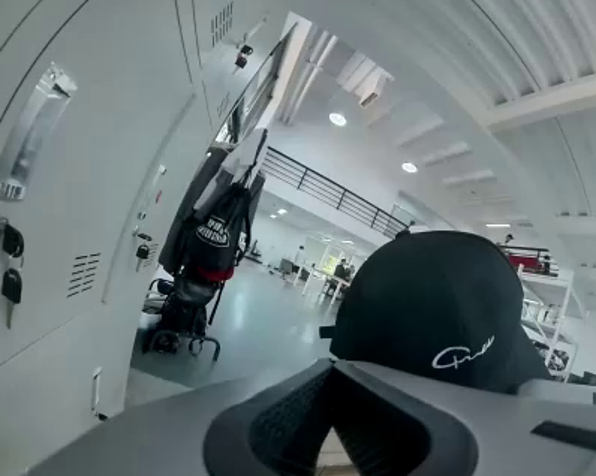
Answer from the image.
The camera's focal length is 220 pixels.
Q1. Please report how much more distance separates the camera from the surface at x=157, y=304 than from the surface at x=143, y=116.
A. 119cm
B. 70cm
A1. A

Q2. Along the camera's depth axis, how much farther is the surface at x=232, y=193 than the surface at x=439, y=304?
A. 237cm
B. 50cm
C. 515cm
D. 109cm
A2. D

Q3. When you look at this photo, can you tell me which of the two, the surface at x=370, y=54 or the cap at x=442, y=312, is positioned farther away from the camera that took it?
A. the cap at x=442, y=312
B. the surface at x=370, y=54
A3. B

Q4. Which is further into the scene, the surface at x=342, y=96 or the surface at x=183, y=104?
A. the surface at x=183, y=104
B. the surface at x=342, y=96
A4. B

